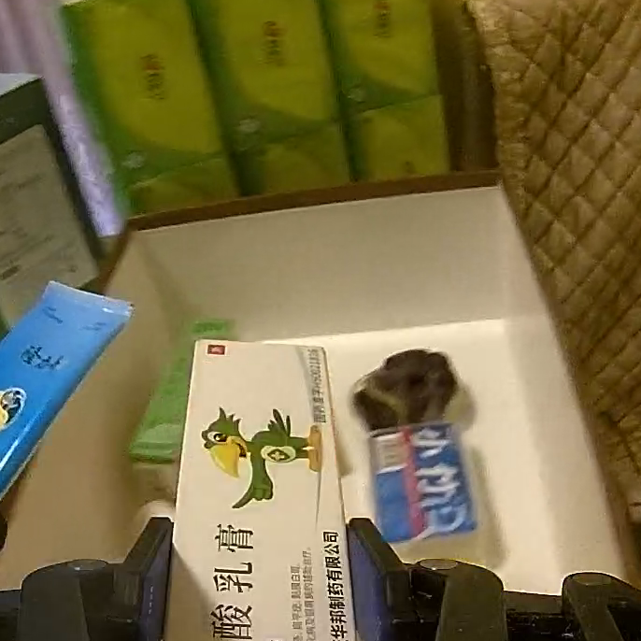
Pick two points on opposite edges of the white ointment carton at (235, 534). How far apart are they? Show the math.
Actual size ≈ 3.3 cm
Edges: (174, 534), (344, 534)
Apparent size = 344 − 174 = 170 px
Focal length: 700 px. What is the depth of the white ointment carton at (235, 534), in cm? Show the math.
Distance from the camera = focal length × actual size / apparent size = 700 × 3.3 / 170 = 13.6 cm
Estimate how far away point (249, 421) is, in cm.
15.3
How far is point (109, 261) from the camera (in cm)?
43.6
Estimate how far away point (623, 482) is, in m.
0.702
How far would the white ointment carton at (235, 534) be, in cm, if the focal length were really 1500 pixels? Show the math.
Distance from the camera = focal length × actual size / apparent size = 1500 × 3.3 / 170 = 29.1 cm
